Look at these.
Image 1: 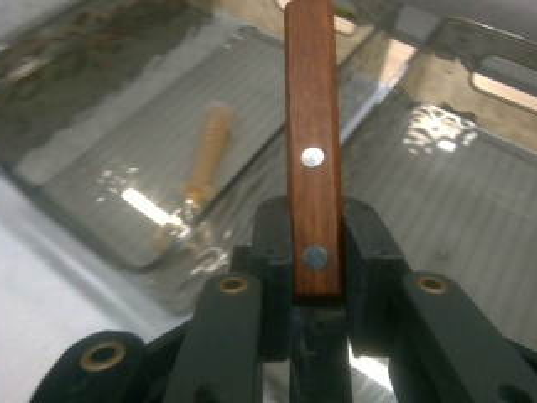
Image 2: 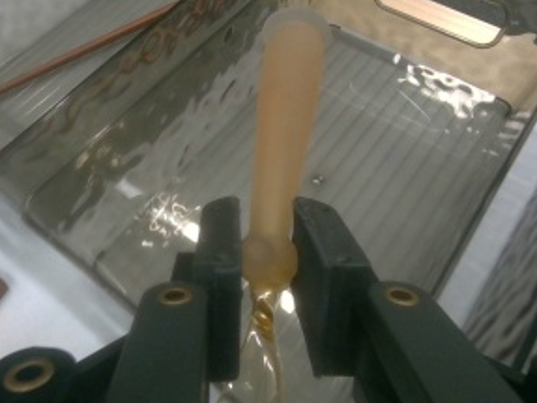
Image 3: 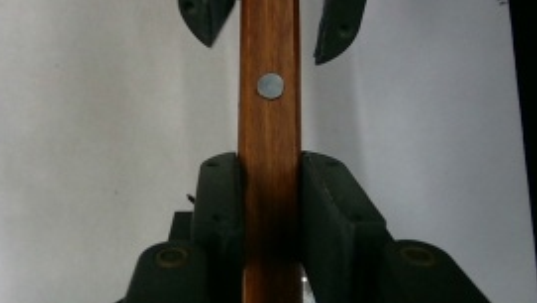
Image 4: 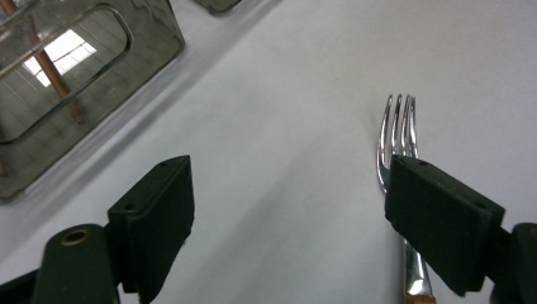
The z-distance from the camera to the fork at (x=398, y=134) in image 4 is 0.168 m.
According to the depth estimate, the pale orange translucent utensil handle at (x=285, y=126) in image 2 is 0.090 m from the camera.
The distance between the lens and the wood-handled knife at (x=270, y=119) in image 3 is 0.087 m.
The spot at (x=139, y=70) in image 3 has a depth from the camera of 0.161 m.
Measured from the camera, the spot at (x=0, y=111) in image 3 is 0.168 m away.
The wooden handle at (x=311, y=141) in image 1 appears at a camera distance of 0.093 m.
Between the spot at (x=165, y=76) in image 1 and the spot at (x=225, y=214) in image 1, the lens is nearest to the spot at (x=225, y=214) in image 1.
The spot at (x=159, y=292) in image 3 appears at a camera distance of 0.057 m.
